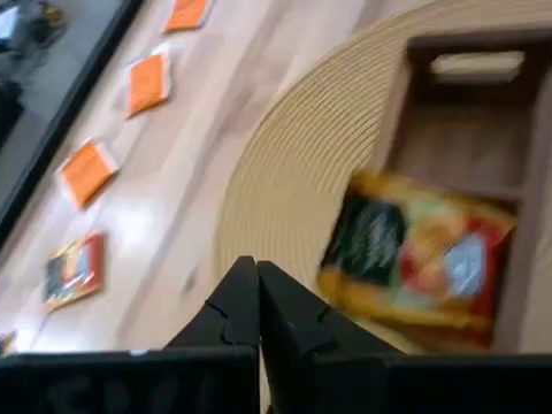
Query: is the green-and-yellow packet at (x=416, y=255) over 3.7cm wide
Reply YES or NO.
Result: YES
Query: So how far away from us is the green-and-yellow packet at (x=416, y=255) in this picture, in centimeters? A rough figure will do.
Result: Around 18cm
